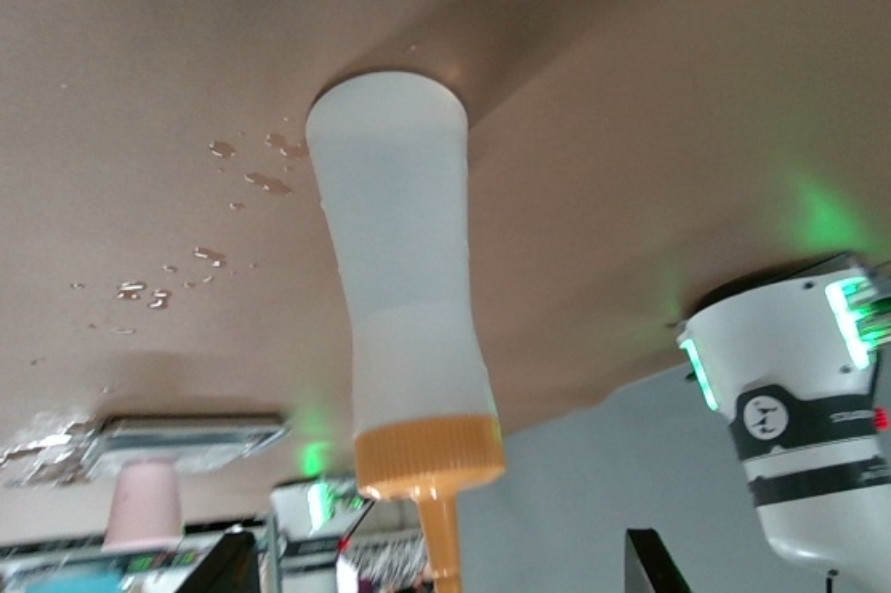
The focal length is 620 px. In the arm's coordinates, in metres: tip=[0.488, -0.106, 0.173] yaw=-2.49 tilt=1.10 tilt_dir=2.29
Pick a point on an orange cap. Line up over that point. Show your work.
Orange cap: pixel (422, 460)
Where the gripper would land: (385, 24)
Offset right in the image ≈ -0.006 m (as if seen from straight overhead; perspective puts the point's pixel right of the landing spot)
Offset up in the image ≈ -0.031 m
Image right, in the arm's axes = (cos(yaw), sin(yaw)) = (cos(-2.49), sin(-2.49)) = (-0.795, -0.606)
Image up, in the arm's axes = (-sin(yaw), cos(yaw)) = (0.606, -0.795)
Move = offset right × image right + offset up × image up = -0.006 × (-0.795, -0.606) + (-0.031) × (0.606, -0.795) = (-0.014, 0.028) m
New position = tip + move = (0.488, -0.106) + (-0.014, 0.028) = (0.474, -0.078) m
Length of the move = √((-0.014)² + 0.028²) = 0.031 m
Already lined up (within 0.02 m)? 0.031 ≥ 0.02, so no
